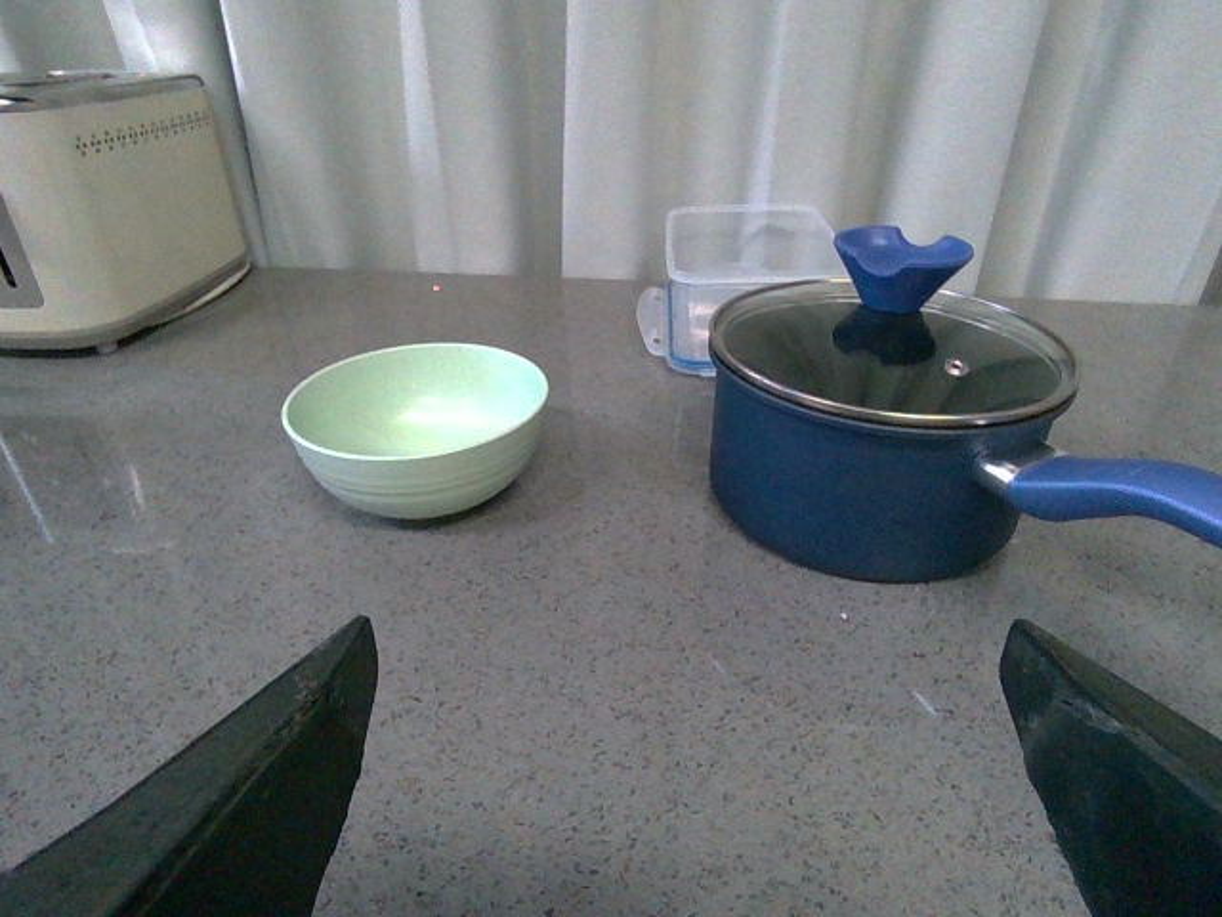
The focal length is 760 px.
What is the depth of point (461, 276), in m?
0.744
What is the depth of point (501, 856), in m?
0.236
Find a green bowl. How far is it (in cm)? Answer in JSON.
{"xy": [415, 428], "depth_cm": 44.2}
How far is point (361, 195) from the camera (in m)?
0.741
